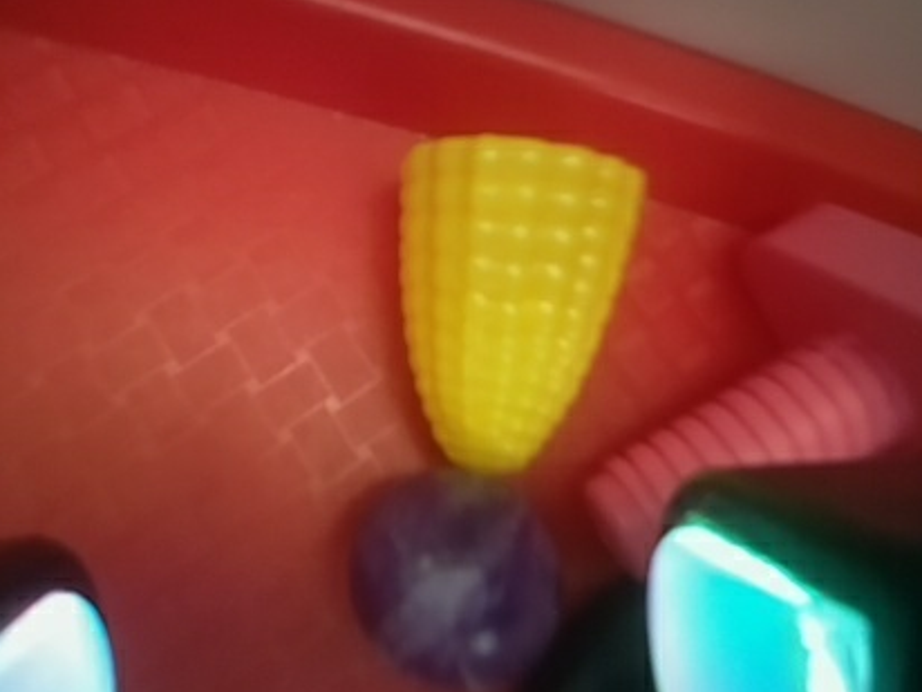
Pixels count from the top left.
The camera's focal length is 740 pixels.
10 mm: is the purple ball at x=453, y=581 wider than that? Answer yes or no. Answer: Yes.
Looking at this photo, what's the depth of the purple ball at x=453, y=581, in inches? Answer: 3.3 in.
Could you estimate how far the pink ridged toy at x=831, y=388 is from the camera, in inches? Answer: 3.8 in.
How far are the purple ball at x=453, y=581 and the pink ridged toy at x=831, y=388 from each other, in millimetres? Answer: 57 mm.
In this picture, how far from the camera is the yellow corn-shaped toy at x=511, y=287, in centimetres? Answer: 9.1 cm.
